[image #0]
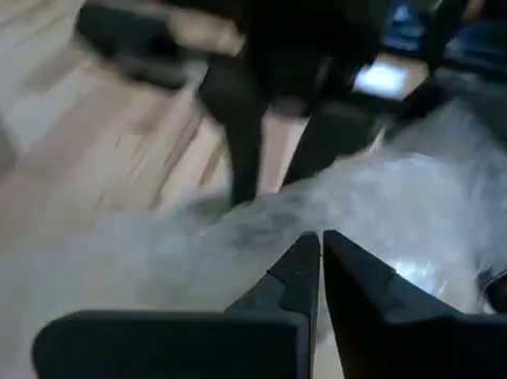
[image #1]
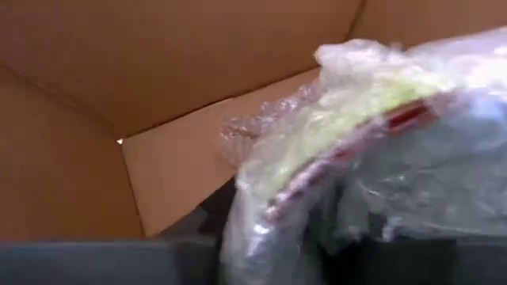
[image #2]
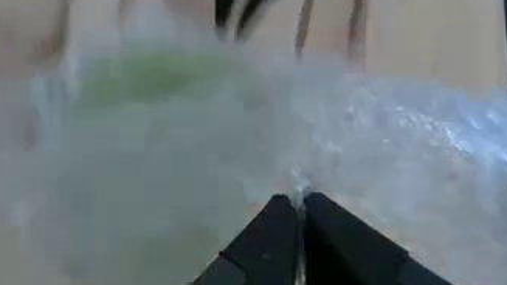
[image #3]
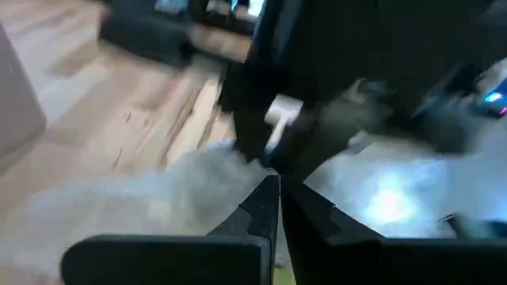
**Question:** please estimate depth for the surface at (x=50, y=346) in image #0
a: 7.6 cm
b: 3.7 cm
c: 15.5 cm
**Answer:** b

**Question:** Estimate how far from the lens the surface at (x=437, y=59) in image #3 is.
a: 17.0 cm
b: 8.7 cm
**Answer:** b

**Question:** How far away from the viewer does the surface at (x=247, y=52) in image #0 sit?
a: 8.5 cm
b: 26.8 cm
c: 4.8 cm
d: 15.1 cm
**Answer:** d

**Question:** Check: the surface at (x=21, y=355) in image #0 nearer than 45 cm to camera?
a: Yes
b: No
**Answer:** a

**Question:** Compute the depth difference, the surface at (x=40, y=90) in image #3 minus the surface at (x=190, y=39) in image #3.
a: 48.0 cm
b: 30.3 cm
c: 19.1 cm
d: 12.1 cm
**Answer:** c

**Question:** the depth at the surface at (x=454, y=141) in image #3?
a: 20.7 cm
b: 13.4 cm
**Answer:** b

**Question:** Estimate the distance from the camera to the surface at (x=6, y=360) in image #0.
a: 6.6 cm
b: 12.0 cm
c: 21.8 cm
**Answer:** c

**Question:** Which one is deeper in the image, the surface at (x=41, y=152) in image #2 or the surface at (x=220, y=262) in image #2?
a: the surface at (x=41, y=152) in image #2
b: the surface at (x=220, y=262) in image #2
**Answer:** a

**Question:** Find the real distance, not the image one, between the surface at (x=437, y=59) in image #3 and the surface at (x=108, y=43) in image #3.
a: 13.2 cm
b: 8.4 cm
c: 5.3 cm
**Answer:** a

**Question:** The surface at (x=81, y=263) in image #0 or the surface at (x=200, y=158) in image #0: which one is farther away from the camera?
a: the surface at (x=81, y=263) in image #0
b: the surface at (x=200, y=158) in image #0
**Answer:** b

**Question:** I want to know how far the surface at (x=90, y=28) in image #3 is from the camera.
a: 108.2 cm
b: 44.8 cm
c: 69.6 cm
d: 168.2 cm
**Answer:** b

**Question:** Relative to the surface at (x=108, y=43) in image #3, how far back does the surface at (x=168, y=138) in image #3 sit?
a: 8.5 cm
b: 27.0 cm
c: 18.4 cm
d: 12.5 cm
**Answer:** c

